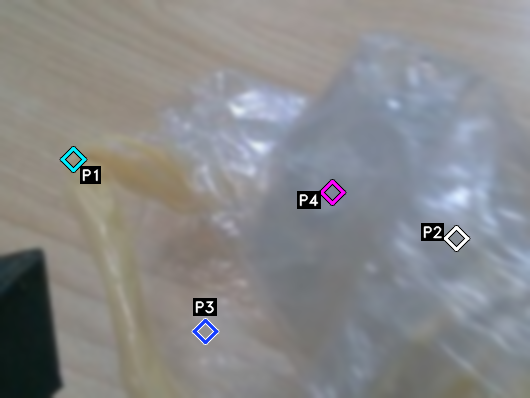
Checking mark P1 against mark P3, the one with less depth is mark P3.
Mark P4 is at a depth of 15.4 cm.
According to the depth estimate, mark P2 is 13.1 cm from the camera.
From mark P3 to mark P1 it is 7.0 cm.
